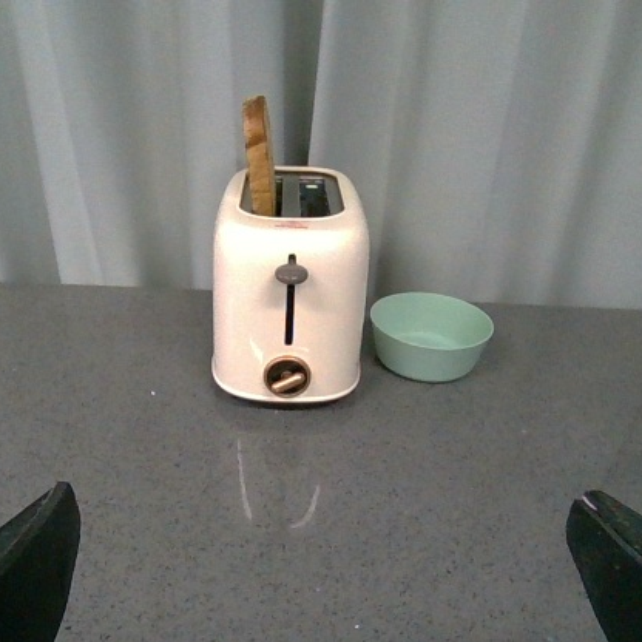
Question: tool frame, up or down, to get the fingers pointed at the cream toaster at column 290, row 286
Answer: Down

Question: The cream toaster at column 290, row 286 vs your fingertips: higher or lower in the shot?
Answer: Higher

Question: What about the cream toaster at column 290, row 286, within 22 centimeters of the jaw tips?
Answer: No

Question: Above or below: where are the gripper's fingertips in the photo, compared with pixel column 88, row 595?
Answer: Above

